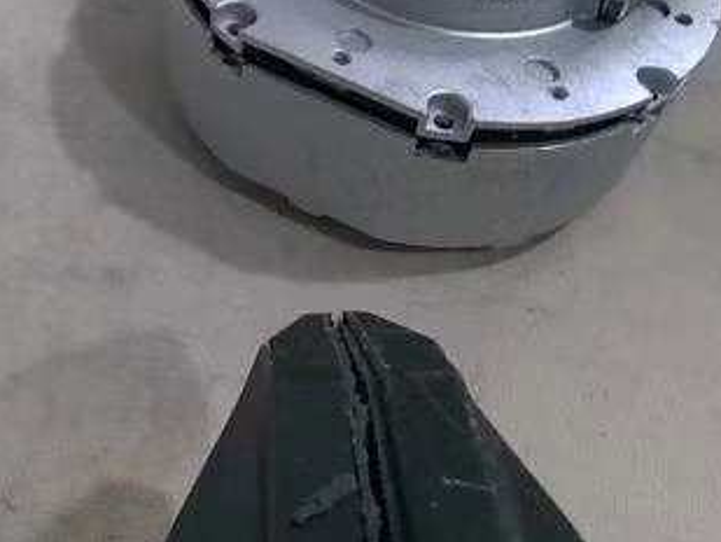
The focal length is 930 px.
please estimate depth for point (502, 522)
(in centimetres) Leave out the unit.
6.6

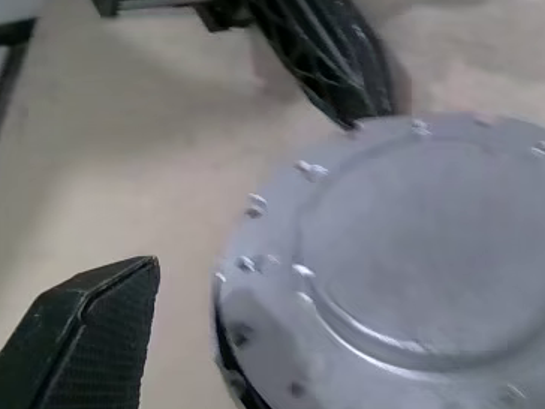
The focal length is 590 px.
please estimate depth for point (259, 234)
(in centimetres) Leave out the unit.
12.4

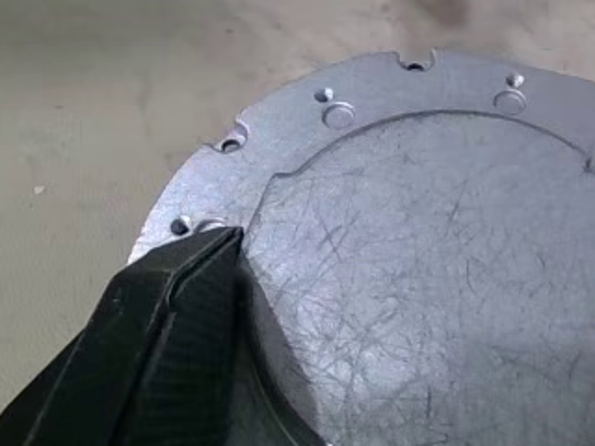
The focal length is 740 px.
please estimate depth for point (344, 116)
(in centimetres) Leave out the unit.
11.1

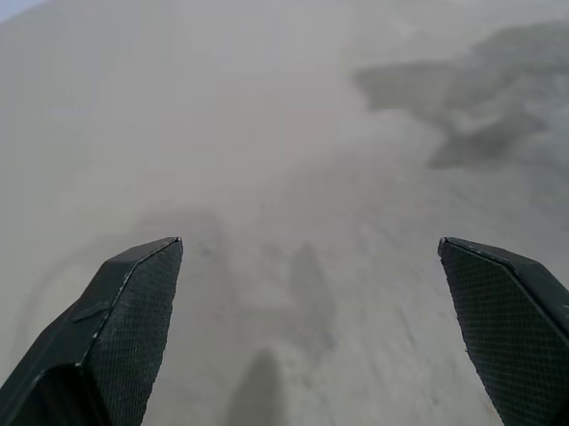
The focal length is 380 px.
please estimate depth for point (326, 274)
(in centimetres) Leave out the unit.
19.5

